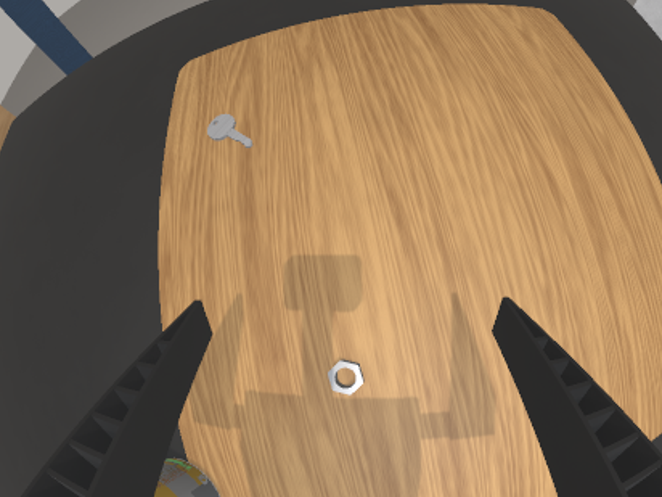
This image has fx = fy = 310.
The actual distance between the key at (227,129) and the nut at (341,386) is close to 0.18 m.
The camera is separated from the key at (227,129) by 0.20 m.
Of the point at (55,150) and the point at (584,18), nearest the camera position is the point at (584,18).
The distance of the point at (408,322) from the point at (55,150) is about 0.42 m.
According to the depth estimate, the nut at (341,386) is 0.15 m from the camera.
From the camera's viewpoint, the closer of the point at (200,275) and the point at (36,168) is the point at (200,275).
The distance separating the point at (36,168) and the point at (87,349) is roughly 0.27 m.
